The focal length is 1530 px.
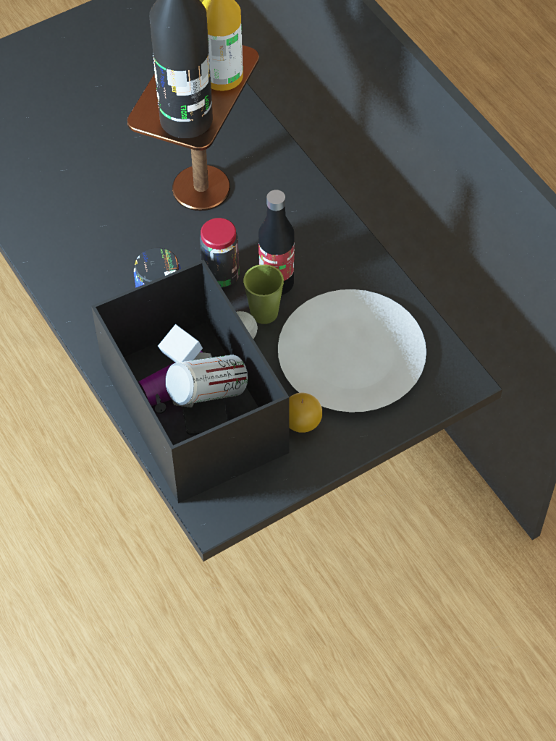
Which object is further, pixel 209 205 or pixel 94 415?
pixel 94 415

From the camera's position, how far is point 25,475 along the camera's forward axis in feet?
10.822

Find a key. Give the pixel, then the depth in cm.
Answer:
[160, 405], 248.0 cm

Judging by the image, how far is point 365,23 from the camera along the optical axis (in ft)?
9.139

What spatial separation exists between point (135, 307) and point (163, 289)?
2.15 inches

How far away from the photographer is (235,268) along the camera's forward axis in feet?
8.685

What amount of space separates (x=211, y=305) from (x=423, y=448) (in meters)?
0.928

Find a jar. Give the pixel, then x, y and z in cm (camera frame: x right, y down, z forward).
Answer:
[221,250], at (-9.6, -20.2, 258.8)

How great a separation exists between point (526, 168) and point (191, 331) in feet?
2.056

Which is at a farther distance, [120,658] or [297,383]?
[120,658]

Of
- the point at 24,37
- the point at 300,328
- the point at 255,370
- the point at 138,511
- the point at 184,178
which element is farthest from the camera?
the point at 138,511

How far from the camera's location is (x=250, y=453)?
2432 millimetres

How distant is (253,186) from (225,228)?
0.237m

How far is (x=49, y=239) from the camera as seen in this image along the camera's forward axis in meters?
2.739

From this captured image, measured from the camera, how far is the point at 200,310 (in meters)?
2.598

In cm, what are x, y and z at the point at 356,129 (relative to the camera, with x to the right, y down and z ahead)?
(15.6, -47.7, 303.7)

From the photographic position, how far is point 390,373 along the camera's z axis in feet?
8.438

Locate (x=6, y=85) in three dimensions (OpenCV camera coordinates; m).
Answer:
(-0.522, -0.550, 2.947)

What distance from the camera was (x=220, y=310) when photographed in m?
2.512
